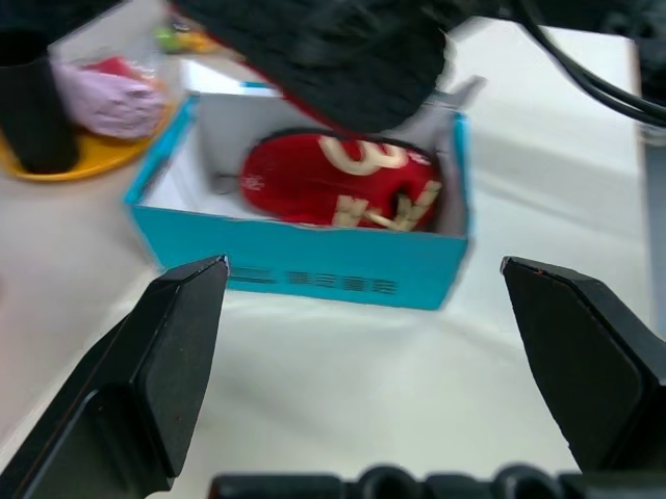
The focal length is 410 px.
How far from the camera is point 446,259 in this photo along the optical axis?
263 millimetres

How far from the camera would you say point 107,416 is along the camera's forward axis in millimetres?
58

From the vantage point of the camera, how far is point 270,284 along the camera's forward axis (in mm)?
310

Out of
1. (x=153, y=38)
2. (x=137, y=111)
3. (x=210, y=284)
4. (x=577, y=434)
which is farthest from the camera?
(x=153, y=38)

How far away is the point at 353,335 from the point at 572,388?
0.230 meters

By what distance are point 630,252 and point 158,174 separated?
1.266 ft

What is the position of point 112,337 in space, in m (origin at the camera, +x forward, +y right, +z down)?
(0.066, -0.036, 0.014)

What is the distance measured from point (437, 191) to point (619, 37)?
1.555 feet

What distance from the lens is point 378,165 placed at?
12.84 inches

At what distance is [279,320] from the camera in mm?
306

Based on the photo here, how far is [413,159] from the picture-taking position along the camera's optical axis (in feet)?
1.090

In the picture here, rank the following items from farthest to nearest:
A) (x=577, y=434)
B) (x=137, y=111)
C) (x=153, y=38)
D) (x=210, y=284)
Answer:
1. (x=153, y=38)
2. (x=137, y=111)
3. (x=210, y=284)
4. (x=577, y=434)

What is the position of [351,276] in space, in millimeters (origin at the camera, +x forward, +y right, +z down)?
(289, 12, 19)

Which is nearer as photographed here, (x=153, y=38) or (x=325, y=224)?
(x=325, y=224)

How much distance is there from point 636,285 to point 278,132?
1.040 feet

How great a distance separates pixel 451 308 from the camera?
0.313 meters

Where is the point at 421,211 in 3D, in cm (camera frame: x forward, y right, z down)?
(32.4, 7.0, -3.0)

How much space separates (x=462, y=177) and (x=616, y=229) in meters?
0.177

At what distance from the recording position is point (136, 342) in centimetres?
6.4

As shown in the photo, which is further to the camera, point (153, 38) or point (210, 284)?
point (153, 38)

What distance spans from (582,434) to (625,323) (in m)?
0.021

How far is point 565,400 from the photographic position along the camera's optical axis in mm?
76

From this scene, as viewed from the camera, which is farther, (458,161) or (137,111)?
(137,111)
